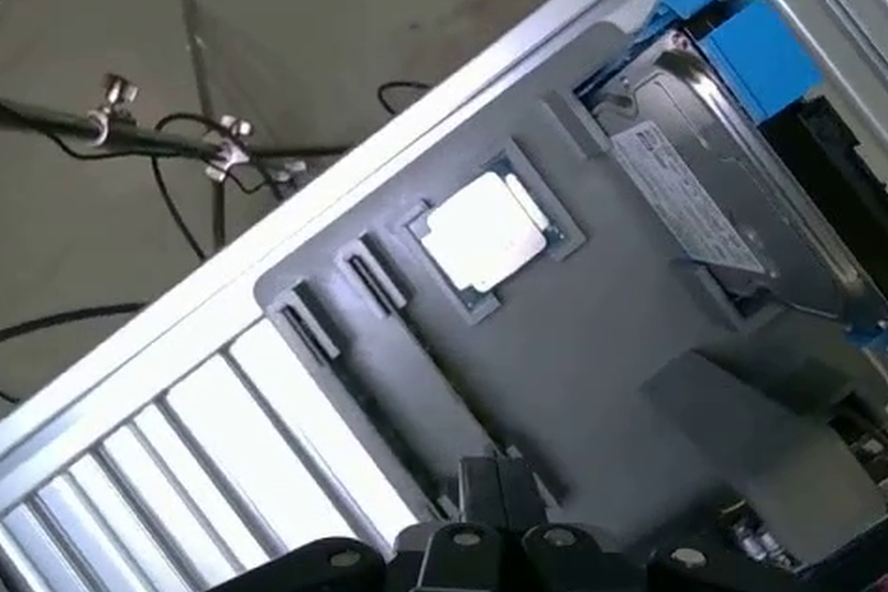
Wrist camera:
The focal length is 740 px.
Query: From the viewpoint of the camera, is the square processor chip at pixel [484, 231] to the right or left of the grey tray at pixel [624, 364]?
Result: Left
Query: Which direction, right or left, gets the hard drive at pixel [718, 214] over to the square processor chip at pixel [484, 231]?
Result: Left
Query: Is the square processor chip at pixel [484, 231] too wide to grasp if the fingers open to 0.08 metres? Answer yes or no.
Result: No
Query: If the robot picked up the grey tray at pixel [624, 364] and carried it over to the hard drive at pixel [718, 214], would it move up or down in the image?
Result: Up
